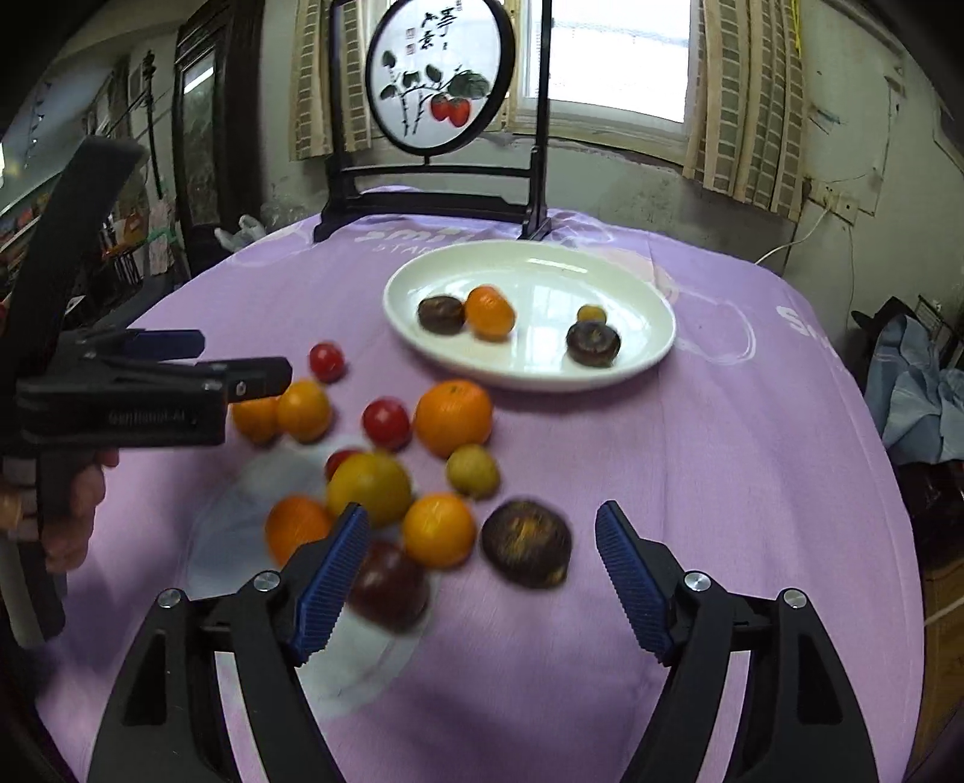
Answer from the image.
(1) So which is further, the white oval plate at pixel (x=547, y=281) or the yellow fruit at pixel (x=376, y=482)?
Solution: white oval plate
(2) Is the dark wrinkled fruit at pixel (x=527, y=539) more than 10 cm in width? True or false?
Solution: False.
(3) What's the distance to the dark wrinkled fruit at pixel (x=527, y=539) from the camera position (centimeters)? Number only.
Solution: 15.7
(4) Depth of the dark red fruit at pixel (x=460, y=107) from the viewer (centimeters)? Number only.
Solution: 36.7
